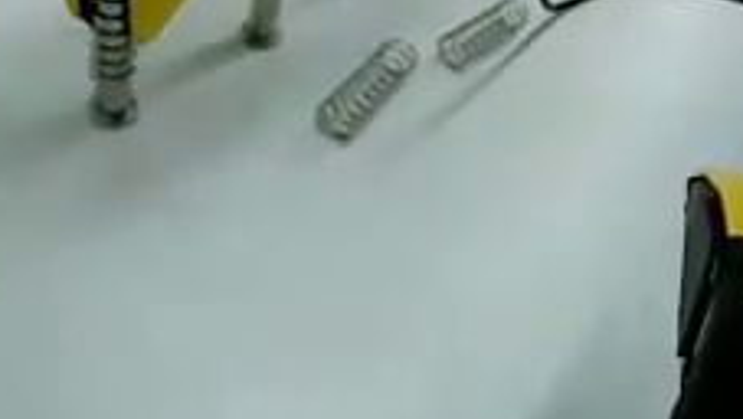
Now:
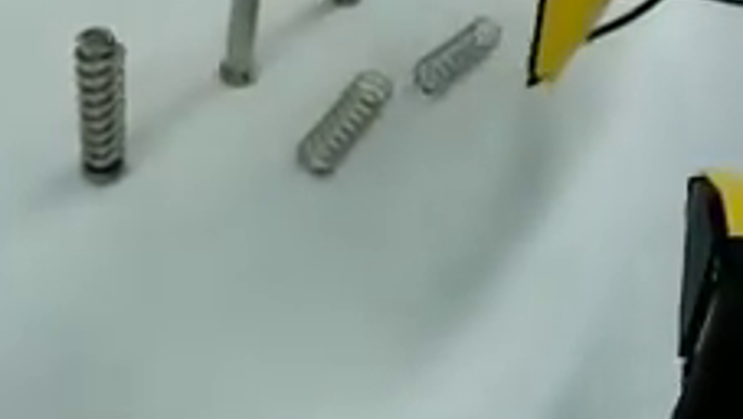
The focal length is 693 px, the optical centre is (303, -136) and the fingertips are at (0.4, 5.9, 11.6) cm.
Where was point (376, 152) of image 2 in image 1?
[397, 121]
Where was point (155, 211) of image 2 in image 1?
[169, 167]
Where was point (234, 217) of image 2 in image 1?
[249, 181]
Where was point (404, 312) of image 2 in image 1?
[416, 285]
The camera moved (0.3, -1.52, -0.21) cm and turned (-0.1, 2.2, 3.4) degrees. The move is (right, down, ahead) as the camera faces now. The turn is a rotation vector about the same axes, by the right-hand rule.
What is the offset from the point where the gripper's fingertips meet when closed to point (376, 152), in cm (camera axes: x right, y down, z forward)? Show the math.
Same point in image 1: (397, 121)
Lens distortion: too large to triangulate
Depth ≈ 24.1 cm
Right of the camera ≈ 2.7 cm
Down from the camera ≈ 10.7 cm
From the fingertips = (right, down, depth) - fingertips = (2.7, 10.7, 24.1) - (0.4, 5.9, 11.6) = (2.3, 4.8, 12.5) cm
Between the fingers? no
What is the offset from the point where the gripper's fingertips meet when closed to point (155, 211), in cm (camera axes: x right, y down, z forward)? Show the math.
Same point in image 1: (169, 167)
Lens distortion: too large to triangulate
Depth ≈ 20.3 cm
Right of the camera ≈ -4.8 cm
Down from the camera ≈ 11.3 cm
From the fingertips = (right, down, depth) - fingertips = (-4.8, 11.3, 20.3) - (0.4, 5.9, 11.6) = (-5.2, 5.4, 8.7) cm
Between the fingers? no
